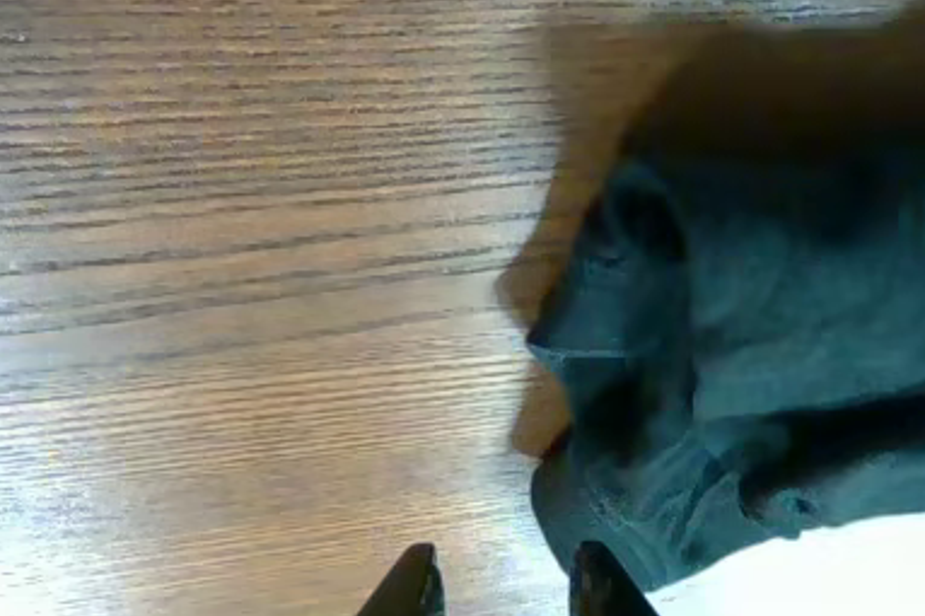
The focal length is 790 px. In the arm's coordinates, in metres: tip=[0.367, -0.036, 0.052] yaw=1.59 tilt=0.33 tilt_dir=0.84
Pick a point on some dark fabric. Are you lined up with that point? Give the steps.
Dark fabric: at (880, 329)
Going straight down, the gripper lands at: (425, 281)
Error right in the image ≈ 0.072 m
Error up in the image ≈ 0.001 m
Image right, in the arm's axes = (cos(yaw), sin(yaw)) = (cos(1.59), sin(1.59)) = (-0.019, 1.000)
Image up, in the arm's axes = (-sin(yaw), cos(yaw)) = (-1.000, -0.019)
Move = error right * image right + error up * image up = 0.072 * (-0.019, 1.000) + 0.001 * (-1.000, -0.019) = (-0.002, 0.072) m
New position = tip + move = (0.367, -0.036) + (-0.002, 0.072) = (0.365, 0.036) m
Length of the move = sqrt((-0.002)^2 + 0.072^2) = 0.072 m
Lined up (within 0.02 m)? 0.072 >= 0.02, so no
